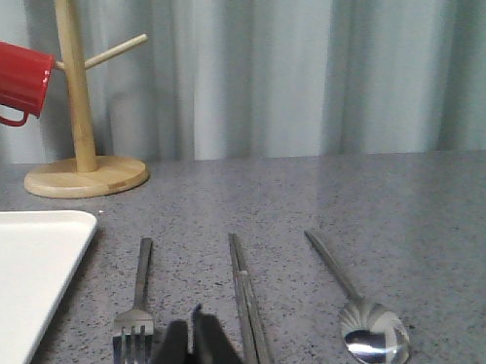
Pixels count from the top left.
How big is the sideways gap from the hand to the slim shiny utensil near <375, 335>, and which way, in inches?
Right 4.1 inches
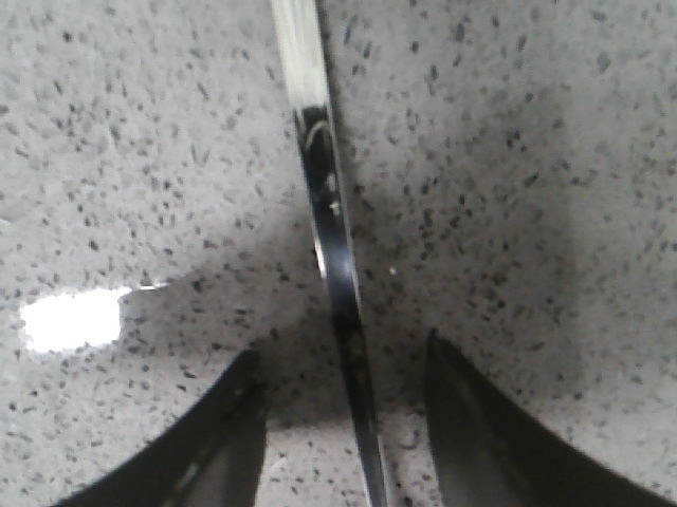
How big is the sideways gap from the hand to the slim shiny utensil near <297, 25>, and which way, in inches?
Left 0.4 inches
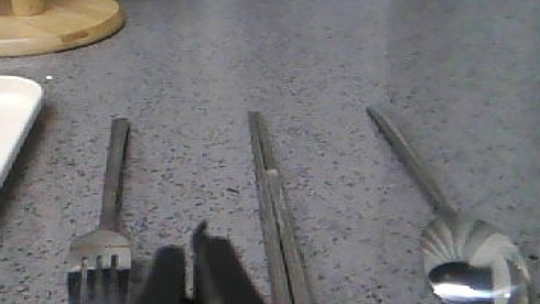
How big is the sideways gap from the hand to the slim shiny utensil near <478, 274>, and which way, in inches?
Right 4.0 inches
